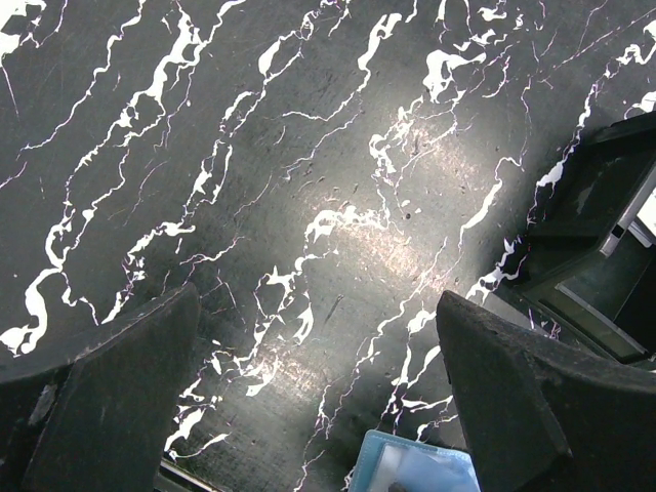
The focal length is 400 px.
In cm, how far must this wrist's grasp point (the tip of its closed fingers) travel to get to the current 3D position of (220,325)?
16.0

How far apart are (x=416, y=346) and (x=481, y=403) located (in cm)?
20.9

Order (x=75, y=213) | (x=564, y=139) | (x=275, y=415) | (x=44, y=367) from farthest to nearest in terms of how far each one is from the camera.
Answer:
1. (x=564, y=139)
2. (x=275, y=415)
3. (x=75, y=213)
4. (x=44, y=367)

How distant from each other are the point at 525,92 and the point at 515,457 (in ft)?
1.019

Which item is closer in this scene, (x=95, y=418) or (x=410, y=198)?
(x=95, y=418)

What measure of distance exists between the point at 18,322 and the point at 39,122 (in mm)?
136

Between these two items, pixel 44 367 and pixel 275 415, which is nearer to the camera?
pixel 44 367

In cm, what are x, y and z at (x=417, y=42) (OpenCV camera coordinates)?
(7.4, -15.7, 30.3)

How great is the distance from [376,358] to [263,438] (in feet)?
0.336

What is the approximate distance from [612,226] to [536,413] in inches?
8.67

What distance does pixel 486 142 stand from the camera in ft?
1.032

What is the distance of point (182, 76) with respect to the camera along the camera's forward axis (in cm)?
27.9

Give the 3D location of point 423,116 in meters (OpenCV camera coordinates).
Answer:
(0.079, -0.101, 0.306)

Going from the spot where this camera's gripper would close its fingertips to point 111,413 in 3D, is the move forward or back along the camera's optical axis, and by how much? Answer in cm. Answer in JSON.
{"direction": "back", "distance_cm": 6.0}

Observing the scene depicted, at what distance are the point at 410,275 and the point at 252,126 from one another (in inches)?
6.33

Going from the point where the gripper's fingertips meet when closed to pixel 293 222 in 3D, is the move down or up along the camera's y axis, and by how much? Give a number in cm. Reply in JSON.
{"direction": "up", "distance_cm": 3.8}

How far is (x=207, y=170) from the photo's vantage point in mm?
283

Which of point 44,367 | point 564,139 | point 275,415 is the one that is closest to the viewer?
point 44,367

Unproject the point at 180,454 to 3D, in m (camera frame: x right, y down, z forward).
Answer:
(-0.101, 0.148, 0.287)

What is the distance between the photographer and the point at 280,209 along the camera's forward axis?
292 mm

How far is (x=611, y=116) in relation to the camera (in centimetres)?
33.1

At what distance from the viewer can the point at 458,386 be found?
12.5 cm

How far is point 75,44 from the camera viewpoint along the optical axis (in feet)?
0.879

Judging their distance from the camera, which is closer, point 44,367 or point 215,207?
point 44,367

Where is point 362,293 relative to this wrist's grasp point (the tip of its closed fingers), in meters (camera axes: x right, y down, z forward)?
(0.033, 0.015, 0.154)

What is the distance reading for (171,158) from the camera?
28.0 centimetres

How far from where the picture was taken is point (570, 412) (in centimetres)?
6.9
